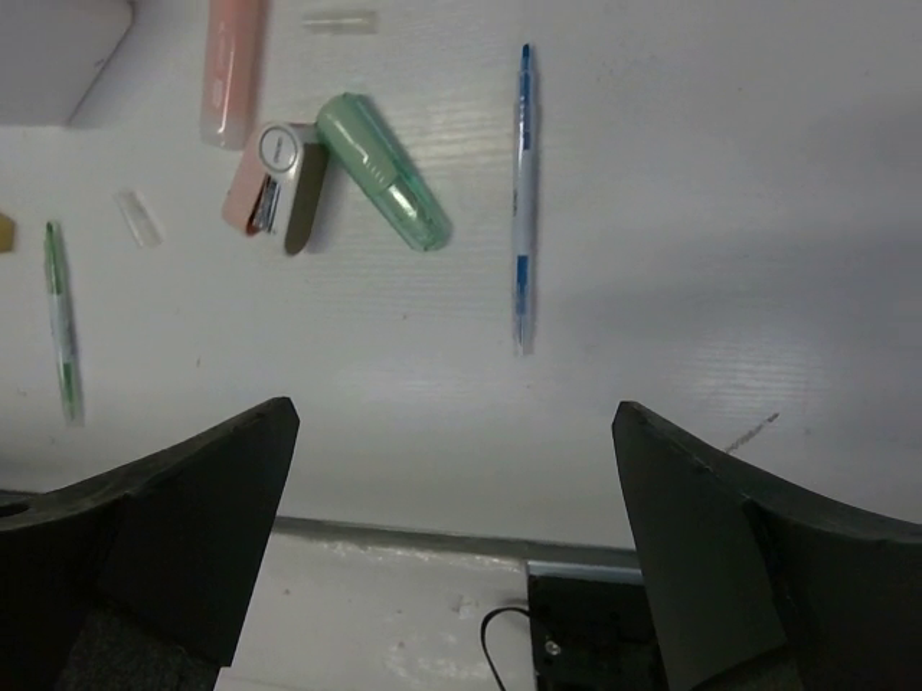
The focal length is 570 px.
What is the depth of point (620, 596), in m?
0.318
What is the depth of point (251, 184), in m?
0.279
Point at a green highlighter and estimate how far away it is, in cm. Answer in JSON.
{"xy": [353, 130], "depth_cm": 26.8}
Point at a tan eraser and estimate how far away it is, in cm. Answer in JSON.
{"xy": [7, 229], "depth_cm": 35.5}
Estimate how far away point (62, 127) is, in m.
0.324
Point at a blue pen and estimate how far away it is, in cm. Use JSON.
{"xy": [526, 123], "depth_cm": 25.8}
